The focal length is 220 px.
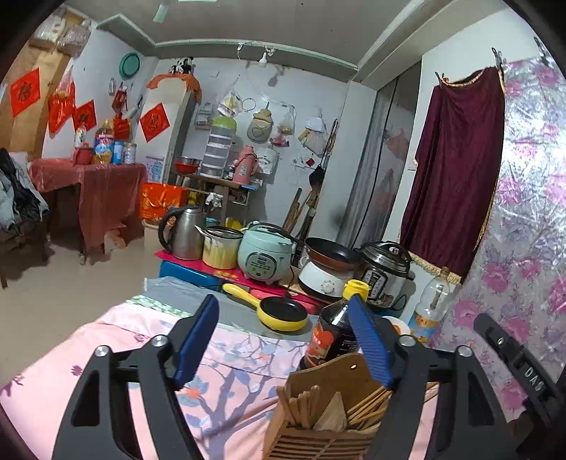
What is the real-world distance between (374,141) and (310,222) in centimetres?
113.0

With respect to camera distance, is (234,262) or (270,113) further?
(270,113)

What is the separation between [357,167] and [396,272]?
155.6cm

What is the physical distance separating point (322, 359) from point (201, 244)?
76.0cm

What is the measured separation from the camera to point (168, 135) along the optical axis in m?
1.793

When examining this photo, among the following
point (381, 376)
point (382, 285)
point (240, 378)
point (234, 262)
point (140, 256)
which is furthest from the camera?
point (140, 256)

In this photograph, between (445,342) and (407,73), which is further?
(407,73)

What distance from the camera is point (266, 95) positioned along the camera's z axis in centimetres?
200.9

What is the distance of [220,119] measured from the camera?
5.837 feet

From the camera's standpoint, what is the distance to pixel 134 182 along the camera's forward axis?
1528 mm

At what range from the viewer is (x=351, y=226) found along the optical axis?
222.7 centimetres

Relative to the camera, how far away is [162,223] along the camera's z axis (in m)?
0.807

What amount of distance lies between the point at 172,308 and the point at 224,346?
7.90 inches

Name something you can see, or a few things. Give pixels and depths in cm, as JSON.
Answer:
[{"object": "pink tablecloth", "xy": [226, 382], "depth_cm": 33.6}]

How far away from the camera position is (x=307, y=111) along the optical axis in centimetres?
206.2

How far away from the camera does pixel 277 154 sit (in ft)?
7.223

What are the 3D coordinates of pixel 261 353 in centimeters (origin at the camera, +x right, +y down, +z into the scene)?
(-5.1, 25.5, 44.8)

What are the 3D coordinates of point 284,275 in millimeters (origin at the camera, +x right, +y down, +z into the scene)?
(3, 142, 891)
